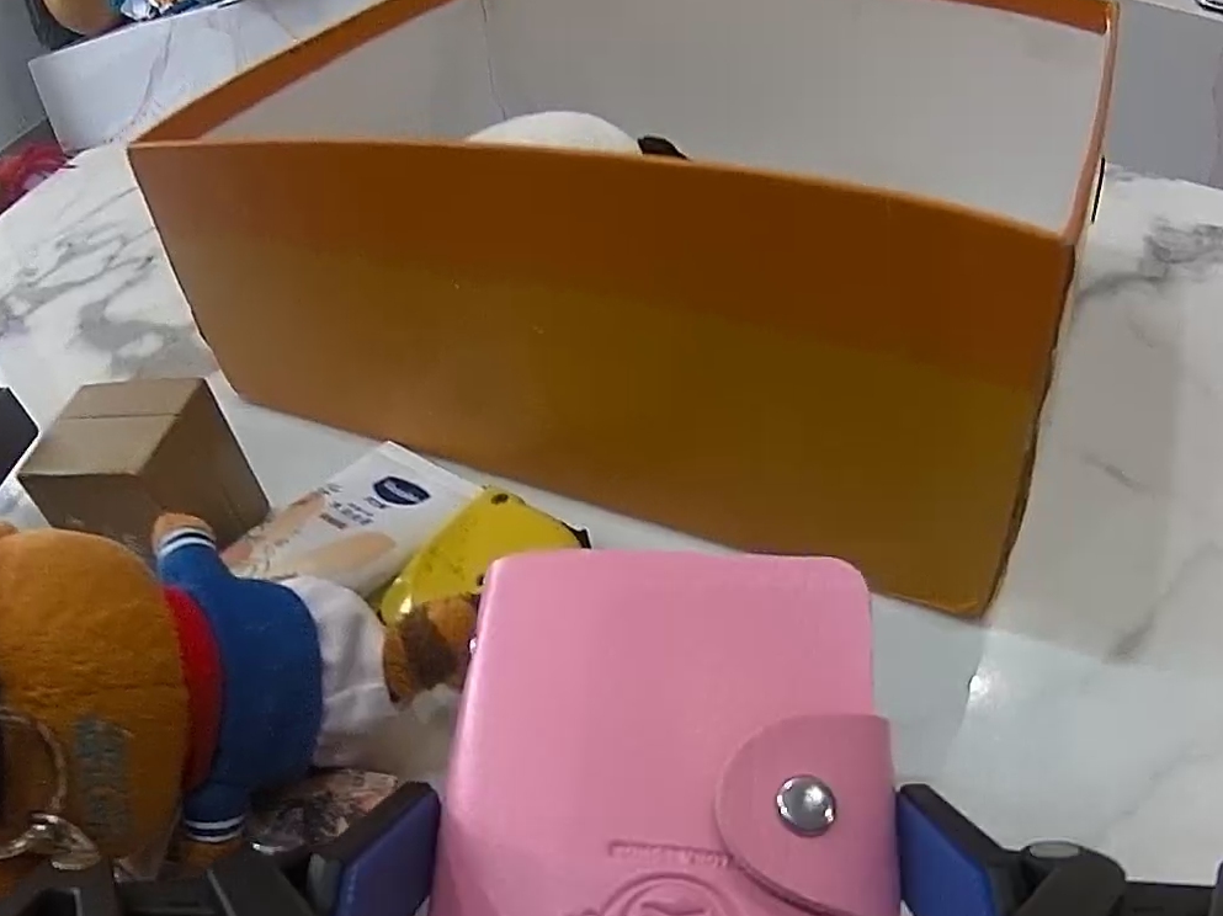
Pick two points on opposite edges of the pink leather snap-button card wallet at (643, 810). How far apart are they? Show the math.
Real size ≈ 6.5 cm
Opposite edges: (441, 815), (894, 805)
Size in the image = sqrt((894 - 441)^2 + (815 - 805)^2) = 453 px
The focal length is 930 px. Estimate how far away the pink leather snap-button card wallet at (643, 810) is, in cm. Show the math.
Distance from the camera = focal length * real size / size in the image = 930 * 6.5 / 453 = 13.3 cm
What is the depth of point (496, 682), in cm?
14.0
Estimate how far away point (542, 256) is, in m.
0.21
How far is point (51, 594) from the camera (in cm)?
14.2
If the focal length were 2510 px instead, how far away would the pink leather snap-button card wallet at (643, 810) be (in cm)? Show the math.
Distance from the camera = focal length * real size / size in the image = 2510 * 6.5 / 453 = 36.0 cm
